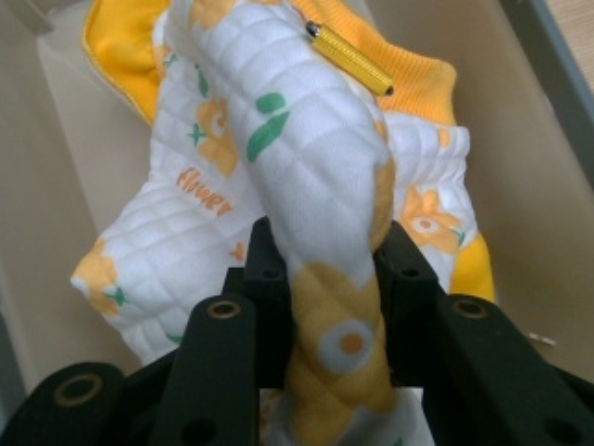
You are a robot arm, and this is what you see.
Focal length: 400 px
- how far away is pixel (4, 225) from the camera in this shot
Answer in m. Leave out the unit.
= 0.129
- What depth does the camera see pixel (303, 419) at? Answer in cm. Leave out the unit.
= 8.0
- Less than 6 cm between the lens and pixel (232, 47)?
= No.
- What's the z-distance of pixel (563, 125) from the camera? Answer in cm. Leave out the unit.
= 13.4
